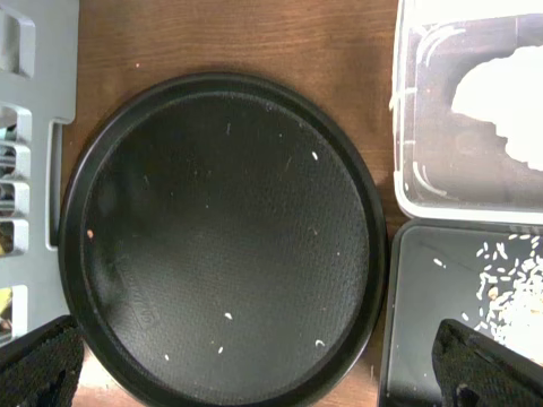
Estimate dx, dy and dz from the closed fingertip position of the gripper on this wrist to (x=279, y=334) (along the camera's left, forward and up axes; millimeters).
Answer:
(-13, 274, -96)

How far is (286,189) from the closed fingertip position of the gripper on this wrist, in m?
0.278

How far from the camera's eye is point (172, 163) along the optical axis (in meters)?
0.402

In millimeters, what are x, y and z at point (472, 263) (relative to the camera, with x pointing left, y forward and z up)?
(-175, 326, -53)

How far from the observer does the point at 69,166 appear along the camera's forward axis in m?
0.439

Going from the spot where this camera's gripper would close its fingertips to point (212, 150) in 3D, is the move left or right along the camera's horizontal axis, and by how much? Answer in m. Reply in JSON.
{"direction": "left", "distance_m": 0.059}

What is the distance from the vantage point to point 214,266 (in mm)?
388

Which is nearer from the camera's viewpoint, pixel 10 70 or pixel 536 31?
pixel 536 31

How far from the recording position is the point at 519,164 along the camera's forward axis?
31.5 centimetres

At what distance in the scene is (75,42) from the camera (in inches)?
17.31

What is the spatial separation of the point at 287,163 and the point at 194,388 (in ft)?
0.856

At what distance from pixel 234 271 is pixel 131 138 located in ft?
0.636

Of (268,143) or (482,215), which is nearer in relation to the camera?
(482,215)

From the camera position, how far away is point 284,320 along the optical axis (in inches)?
14.48

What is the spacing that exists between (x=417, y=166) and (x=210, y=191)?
0.205 m

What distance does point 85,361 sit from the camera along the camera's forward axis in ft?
1.424

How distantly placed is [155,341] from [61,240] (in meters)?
0.161

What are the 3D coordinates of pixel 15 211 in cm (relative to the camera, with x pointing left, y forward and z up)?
(27.4, 37.7, -0.9)

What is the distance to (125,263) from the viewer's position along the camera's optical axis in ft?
1.367

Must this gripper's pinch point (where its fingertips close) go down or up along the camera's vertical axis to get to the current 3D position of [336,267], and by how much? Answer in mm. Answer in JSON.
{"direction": "down", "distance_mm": 27}

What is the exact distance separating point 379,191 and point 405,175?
2.7 centimetres

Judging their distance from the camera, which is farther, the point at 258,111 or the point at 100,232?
the point at 100,232

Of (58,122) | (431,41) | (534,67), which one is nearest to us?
(534,67)

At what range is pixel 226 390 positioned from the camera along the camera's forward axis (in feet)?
1.253

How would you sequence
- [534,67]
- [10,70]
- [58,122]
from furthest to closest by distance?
1. [58,122]
2. [10,70]
3. [534,67]

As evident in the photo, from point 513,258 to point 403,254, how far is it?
0.087 m

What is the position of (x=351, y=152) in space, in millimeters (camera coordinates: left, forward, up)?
(-72, 338, 47)
